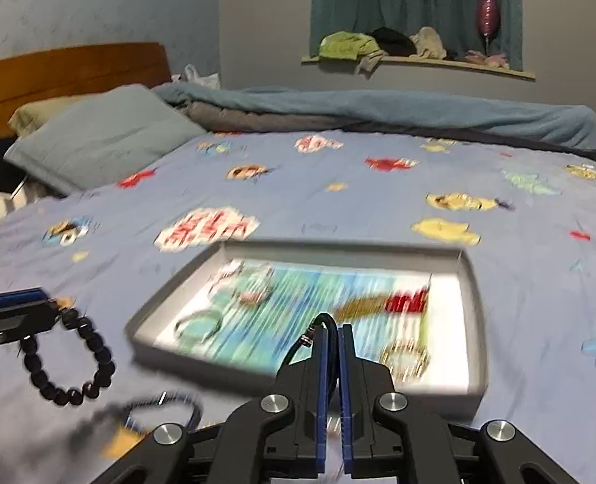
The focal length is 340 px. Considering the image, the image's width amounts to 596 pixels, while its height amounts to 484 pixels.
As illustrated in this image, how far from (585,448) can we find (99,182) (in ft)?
3.280

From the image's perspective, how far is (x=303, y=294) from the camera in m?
0.351

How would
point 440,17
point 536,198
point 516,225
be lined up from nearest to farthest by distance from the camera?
point 516,225 → point 536,198 → point 440,17

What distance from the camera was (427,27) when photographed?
212.0 centimetres

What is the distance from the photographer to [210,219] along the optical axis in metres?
0.547

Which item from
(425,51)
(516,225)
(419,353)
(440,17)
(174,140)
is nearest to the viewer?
(419,353)

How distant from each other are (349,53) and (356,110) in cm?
114.7

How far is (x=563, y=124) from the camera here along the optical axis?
33.62 inches

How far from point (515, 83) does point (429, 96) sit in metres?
1.259

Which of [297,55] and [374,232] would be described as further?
[297,55]

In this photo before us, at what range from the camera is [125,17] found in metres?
1.335

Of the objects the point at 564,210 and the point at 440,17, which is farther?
the point at 440,17

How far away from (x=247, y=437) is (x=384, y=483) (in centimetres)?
14.5

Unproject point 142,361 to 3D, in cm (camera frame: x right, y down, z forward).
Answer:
(-14.4, 10.7, 27.5)

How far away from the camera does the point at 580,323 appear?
238 mm

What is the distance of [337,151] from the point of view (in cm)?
92.5

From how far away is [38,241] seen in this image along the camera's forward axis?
1.765 feet

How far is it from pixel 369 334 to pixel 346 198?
355mm

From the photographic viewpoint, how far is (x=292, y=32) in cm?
206.9

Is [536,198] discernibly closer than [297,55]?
Yes

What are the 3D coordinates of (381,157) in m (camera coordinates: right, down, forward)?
(0.211, -0.218, 0.839)

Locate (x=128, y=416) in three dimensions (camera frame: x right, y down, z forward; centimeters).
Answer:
(-13.8, 13.5, 22.0)

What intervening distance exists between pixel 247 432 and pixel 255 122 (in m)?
1.274
